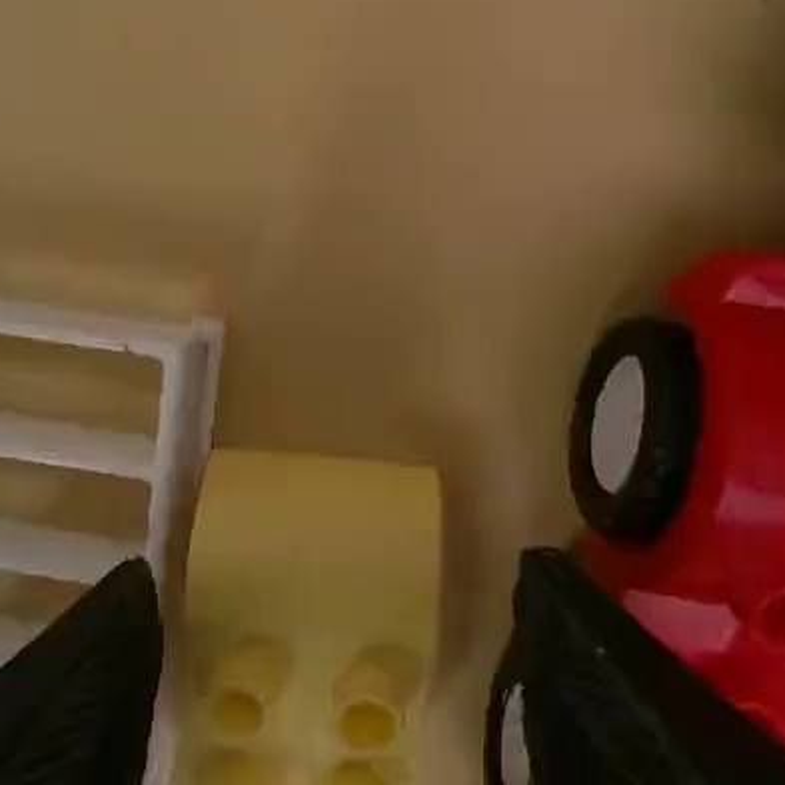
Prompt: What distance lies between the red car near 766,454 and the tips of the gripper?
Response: 5.1 cm

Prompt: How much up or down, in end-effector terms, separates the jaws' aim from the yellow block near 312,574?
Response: 1.4 cm up

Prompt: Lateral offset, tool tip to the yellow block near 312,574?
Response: 0.3 cm to the left

